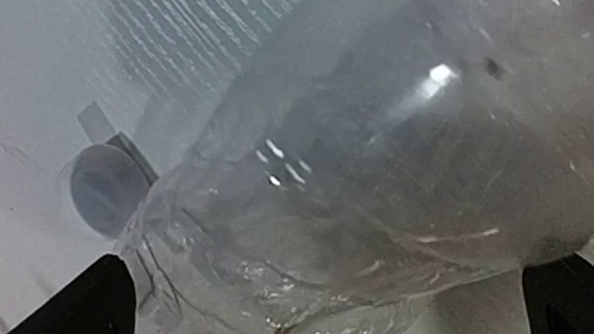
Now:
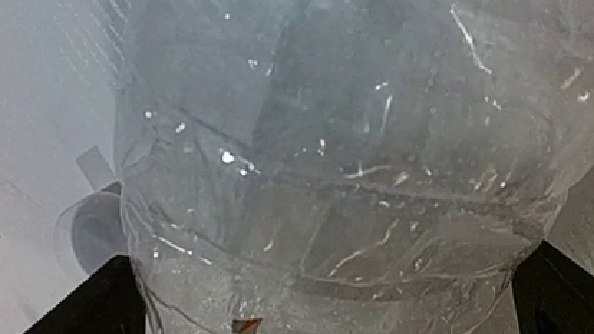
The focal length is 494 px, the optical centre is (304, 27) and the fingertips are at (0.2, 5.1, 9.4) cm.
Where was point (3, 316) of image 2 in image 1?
[19, 293]
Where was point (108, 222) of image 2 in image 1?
[108, 177]
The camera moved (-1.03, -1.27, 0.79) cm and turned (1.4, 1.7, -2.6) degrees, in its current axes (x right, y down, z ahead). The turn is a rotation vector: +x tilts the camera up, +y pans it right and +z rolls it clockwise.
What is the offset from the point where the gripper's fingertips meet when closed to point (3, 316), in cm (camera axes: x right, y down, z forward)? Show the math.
Match in image 1: (19, 293)
Lens distortion: too large to triangulate
Depth by eye: about 22.6 cm
Right of the camera: about -18.4 cm
Down from the camera: about 17.6 cm
Offset = (right, down, depth) - fingertips = (-18.4, 17.6, 22.6) - (0.2, 5.1, 9.4) = (-18.6, 12.5, 13.2) cm
Would the fingertips close on that exact spot? no
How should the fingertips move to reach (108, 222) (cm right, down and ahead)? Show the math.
Match in image 1: (108, 177)
Lens distortion: too large to triangulate
Depth by eye: about 13.5 cm
Right of the camera: about -6.0 cm
Down from the camera: about 6.0 cm
Offset = (right, down, depth) - fingertips = (-6.0, 6.0, 13.5) - (0.2, 5.1, 9.4) = (-6.2, 0.9, 4.1) cm
Would the fingertips close on that exact spot? no
